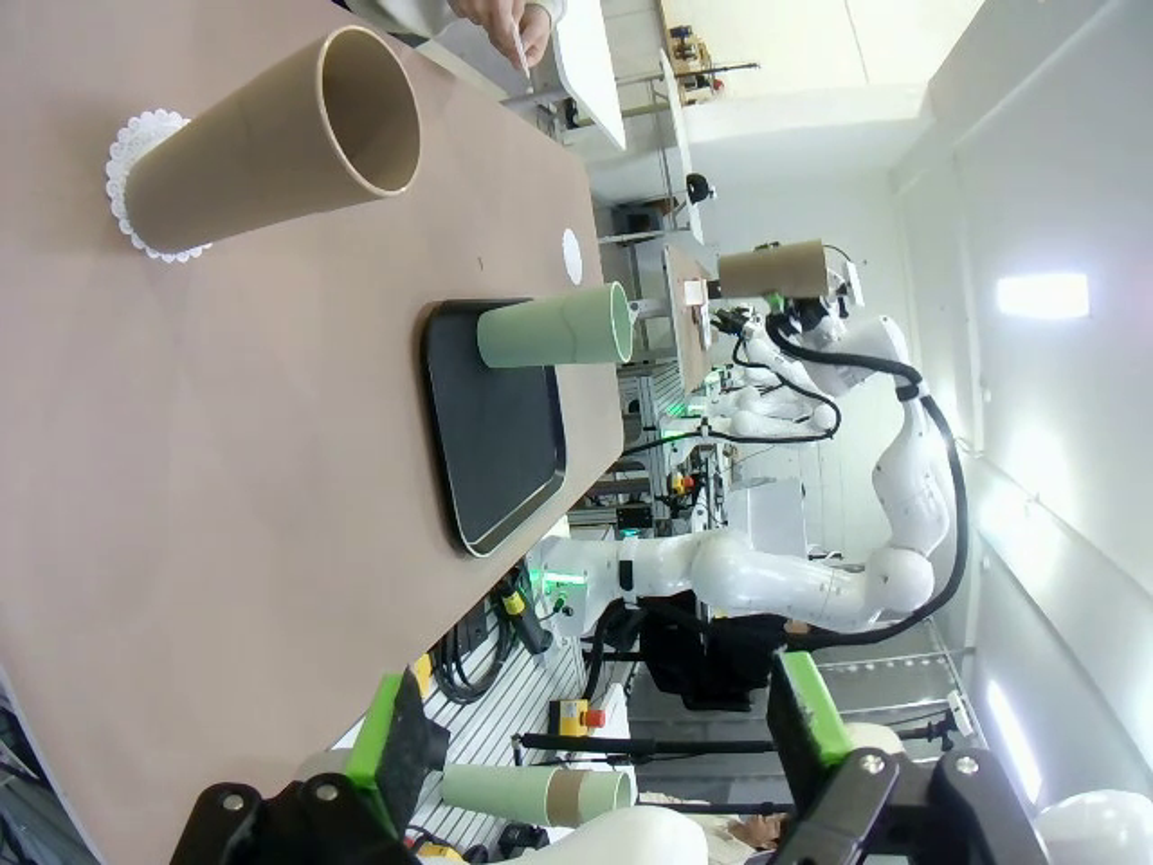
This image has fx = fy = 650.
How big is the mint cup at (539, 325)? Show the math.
Actual size ≈ 17.0 cm
Endpoints: (477, 328), (630, 322)
Size in the image = √((630 - 477)² + (328 - 322)²) = 153 px
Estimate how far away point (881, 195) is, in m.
5.056
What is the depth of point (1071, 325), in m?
2.370
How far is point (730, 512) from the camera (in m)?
2.836
